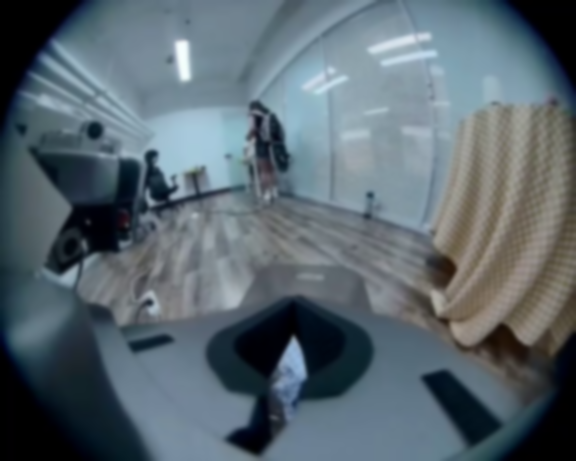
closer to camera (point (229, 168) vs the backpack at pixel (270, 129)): the backpack at pixel (270, 129)
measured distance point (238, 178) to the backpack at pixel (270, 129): 2.5 metres
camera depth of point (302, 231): 1.1 metres
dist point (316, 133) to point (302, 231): 1.4 metres
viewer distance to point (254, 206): 1.9 metres
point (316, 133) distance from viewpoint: 1.6 metres
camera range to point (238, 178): 3.8 metres
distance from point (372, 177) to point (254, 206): 1.5 metres
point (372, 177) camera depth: 1.2 metres
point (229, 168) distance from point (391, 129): 3.9 metres
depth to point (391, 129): 0.8 metres
